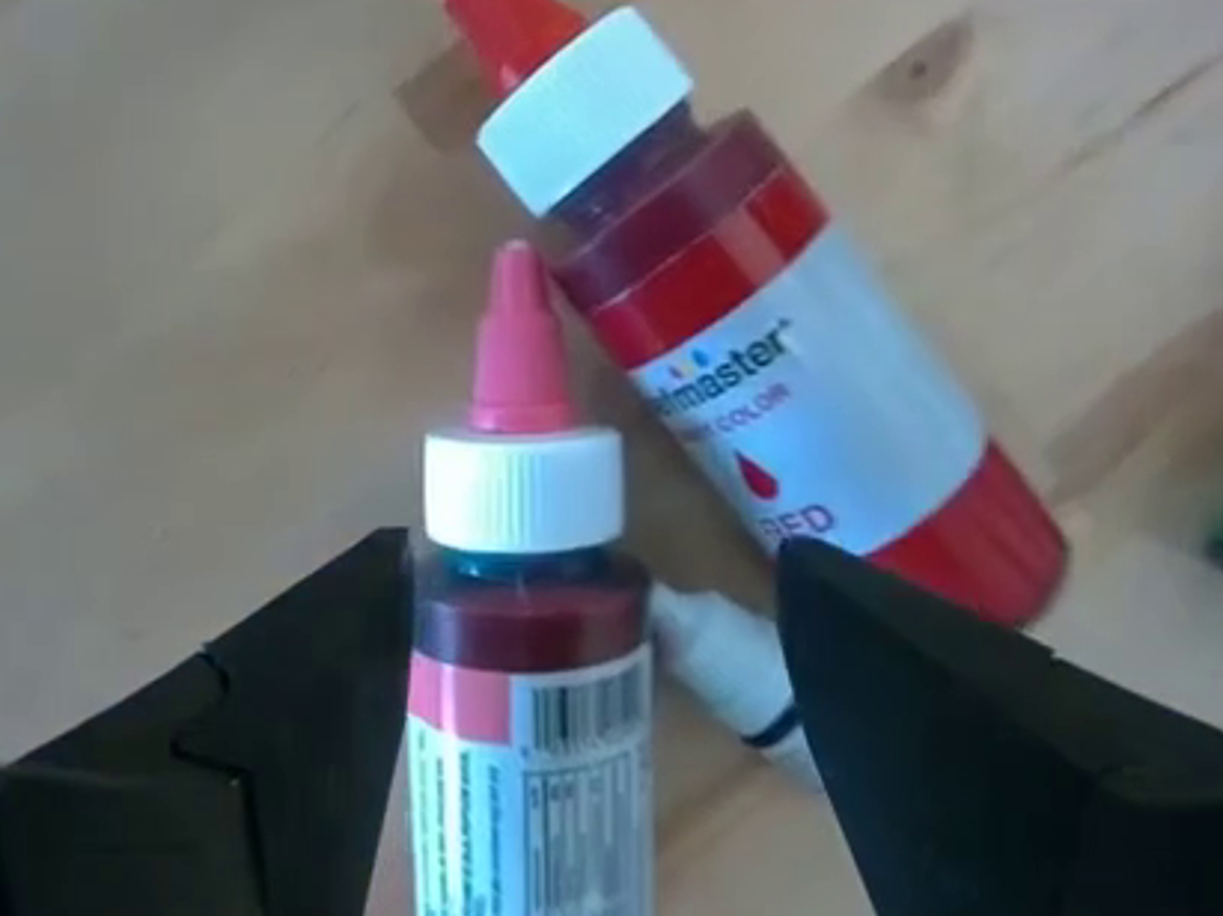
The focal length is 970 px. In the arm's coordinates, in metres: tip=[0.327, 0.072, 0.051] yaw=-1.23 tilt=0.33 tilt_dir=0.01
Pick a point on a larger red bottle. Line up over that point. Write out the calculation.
Larger red bottle: at (810, 400)
Spot straight below the gripper: (580, 550)
Offset right in the picture ~ 0.028 m
Offset up in the picture ~ 0.020 m
Picture right, in the arm's axes = (cos(yaw), sin(yaw)) = (cos(-1.23), sin(-1.23)) = (0.334, -0.942)
Picture up, in the arm's axes = (-sin(yaw), cos(yaw)) = (0.942, 0.334)
Move = offset right * picture right + offset up * picture up = 0.028 * (0.334, -0.942) + 0.020 * (0.942, 0.334) = (0.028, -0.020) m
New position = tip + move = (0.327, 0.072) + (0.028, -0.020) = (0.355, 0.052) m
Distance to move = sqrt(0.028**2 + (-0.020)**2) = 0.034 m
Lined up before the move (within 0.02 m)? 0.034 >= 0.02, so no
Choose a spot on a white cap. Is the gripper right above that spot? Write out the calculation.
White cap: at (605, 87)
Spot straight below the gripper: (580, 550)
Offset right in the picture ~ 0.002 m
Offset up in the picture ~ 0.058 m
Picture right, in the arm's axes = (cos(yaw), sin(yaw)) = (cos(-1.23), sin(-1.23)) = (0.334, -0.942)
Picture up, in the arm's axes = (-sin(yaw), cos(yaw)) = (0.942, 0.334)
Move = offset right * picture right + offset up * picture up = 0.002 * (0.334, -0.942) + 0.058 * (0.942, 0.334) = (0.055, 0.017) m
New position = tip + move = (0.327, 0.072) + (0.055, 0.017) = (0.382, 0.089) m
Distance to move = sqrt(0.055**2 + 0.017**2) = 0.058 m
Lined up (within 0.02 m)? 0.058 >= 0.02, so no
